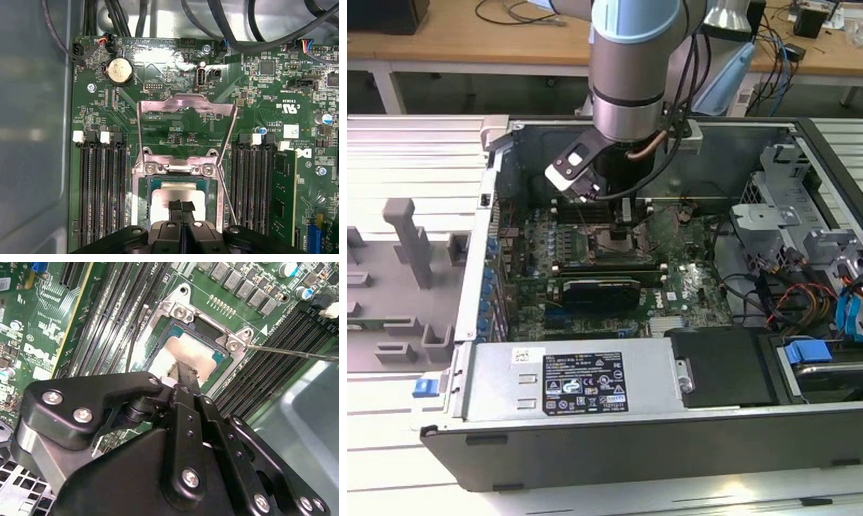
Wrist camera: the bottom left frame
The depth of the cpu at 177,349 is six inches.
The depth of point 218,281 is five inches.
The depth of point 16,369 is seven inches.
The depth of point 110,426 is four inches.
